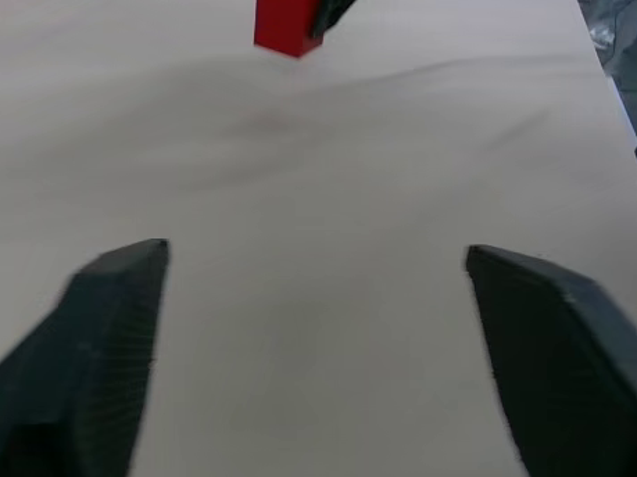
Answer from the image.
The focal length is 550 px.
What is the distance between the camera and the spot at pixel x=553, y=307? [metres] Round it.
0.08 metres
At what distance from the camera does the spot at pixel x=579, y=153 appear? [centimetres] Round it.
31 centimetres
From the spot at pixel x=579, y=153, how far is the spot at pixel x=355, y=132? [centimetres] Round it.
12 centimetres
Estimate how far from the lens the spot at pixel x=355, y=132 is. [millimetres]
306 millimetres
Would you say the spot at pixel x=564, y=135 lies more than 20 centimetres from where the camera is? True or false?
true
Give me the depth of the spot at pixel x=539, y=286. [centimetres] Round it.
8 centimetres
